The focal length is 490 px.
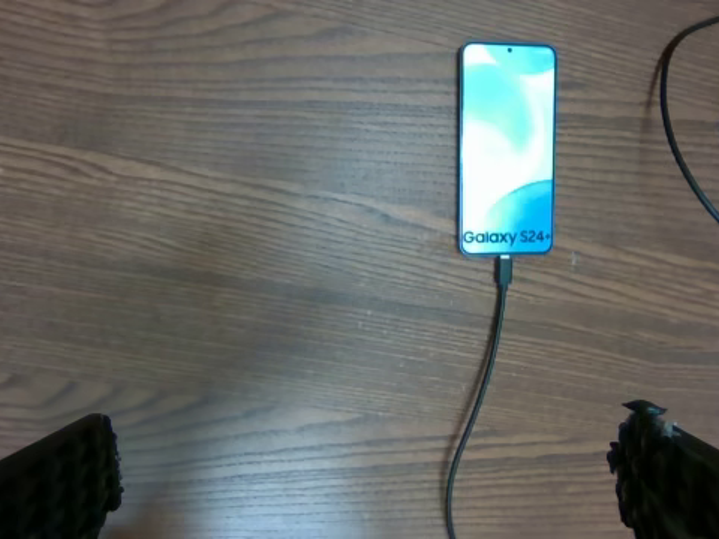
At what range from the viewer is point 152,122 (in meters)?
0.335

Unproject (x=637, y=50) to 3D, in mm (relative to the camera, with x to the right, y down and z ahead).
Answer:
(220, -174, 386)

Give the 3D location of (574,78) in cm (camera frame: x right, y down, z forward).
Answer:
(16.7, -14.9, 38.0)

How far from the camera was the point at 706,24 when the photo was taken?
0.392 meters

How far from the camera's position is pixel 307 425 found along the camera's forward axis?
0.371 metres

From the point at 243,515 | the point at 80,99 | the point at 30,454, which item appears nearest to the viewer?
the point at 30,454

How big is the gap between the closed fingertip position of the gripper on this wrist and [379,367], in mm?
284

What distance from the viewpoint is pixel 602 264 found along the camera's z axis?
1.301 ft

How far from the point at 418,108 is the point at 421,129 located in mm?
16

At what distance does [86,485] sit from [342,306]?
29.1cm

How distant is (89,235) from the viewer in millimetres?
336

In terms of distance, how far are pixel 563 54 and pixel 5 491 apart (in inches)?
16.69

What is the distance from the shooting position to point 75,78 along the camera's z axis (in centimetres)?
32.6

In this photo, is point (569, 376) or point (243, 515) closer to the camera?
point (243, 515)

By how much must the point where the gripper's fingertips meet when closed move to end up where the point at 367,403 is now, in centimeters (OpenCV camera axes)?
(0.8, 7.0, 28.2)

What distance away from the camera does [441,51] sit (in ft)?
1.189

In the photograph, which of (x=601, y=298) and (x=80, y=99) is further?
(x=601, y=298)

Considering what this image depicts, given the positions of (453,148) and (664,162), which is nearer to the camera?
(453,148)

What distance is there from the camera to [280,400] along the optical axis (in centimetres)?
36.6

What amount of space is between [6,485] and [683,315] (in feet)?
1.556

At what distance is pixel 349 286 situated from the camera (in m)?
0.367

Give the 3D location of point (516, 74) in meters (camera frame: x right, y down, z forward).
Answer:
(0.116, -0.146, 0.364)

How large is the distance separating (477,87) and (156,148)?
0.772ft

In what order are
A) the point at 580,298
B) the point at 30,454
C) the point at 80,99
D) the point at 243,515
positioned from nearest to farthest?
the point at 30,454 < the point at 80,99 < the point at 243,515 < the point at 580,298

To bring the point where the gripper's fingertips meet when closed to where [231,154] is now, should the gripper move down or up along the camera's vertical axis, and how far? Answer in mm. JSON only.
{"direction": "up", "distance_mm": 116}

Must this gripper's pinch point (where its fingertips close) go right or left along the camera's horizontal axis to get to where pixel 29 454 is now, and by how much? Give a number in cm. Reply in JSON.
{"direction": "left", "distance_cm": 4.7}

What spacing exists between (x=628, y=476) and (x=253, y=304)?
0.296 meters
